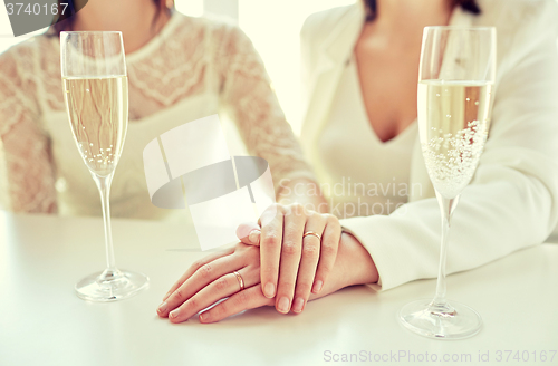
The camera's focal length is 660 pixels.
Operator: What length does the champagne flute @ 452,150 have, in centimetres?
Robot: 22.0 cm
